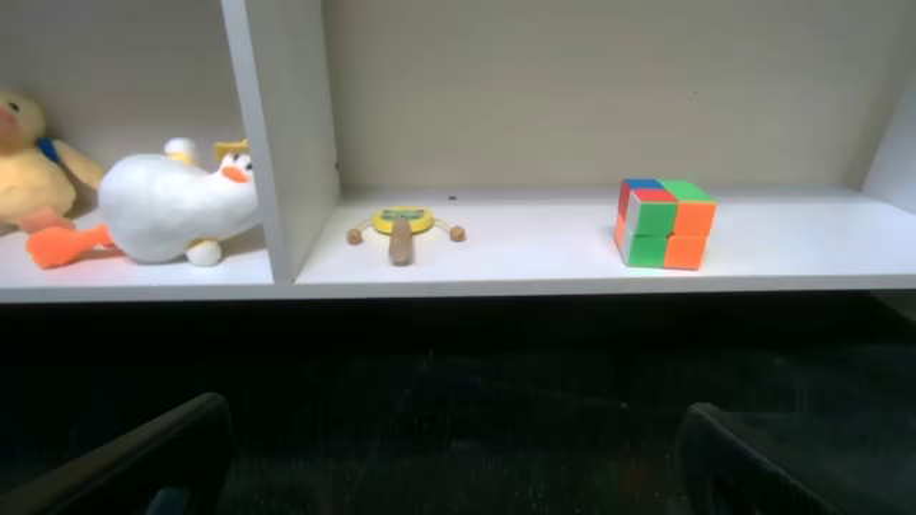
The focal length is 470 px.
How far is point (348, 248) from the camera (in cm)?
36.7
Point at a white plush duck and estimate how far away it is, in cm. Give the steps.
Pixel: (163, 208)
Edge pixels: (141, 155), (143, 261)
Size in pixels = √((143 - 141)² + (261 - 155)²) = 106 px
Actual size ≈ 7.5 cm
Depth = focal length × actual size / size in pixels = 470 × 7.5 / 106 = 33.3 cm
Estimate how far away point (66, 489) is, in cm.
6.3
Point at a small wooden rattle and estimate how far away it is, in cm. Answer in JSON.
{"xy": [404, 228], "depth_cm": 37.6}
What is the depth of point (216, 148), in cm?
34.4
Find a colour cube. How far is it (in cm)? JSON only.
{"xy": [663, 222], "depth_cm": 32.2}
